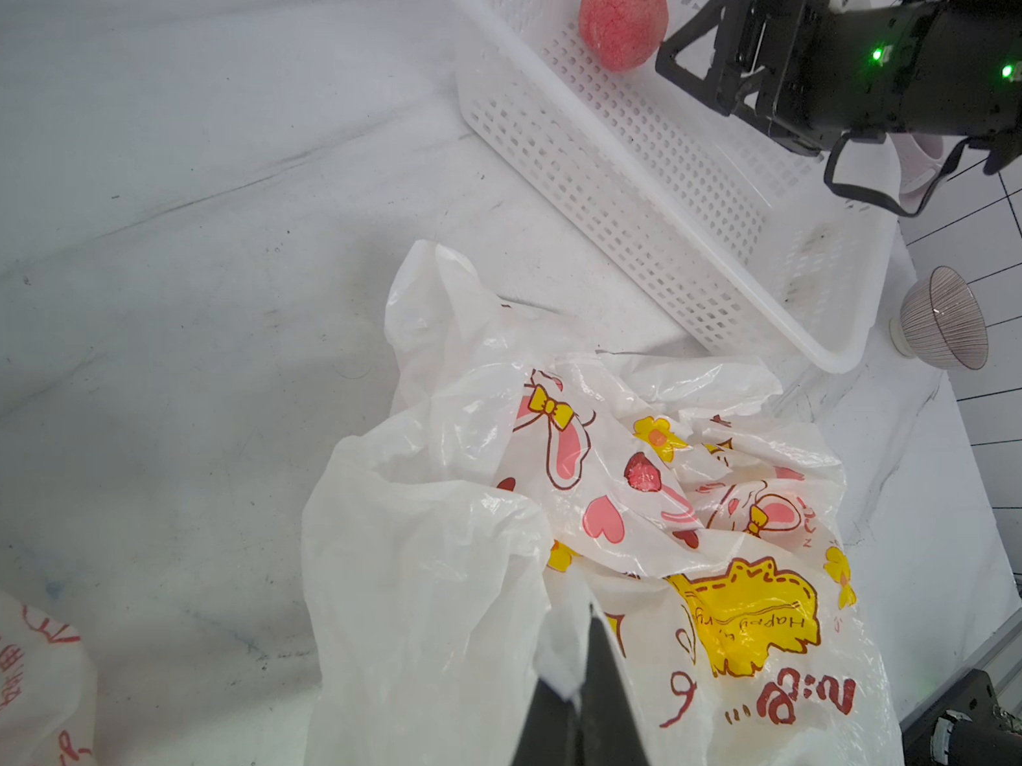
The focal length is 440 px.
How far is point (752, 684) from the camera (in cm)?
21.4
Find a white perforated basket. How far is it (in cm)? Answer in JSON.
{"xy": [717, 217], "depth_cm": 42.1}
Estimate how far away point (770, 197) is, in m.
0.454
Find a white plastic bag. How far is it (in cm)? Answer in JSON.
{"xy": [691, 513], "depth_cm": 23.7}
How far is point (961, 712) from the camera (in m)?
0.405
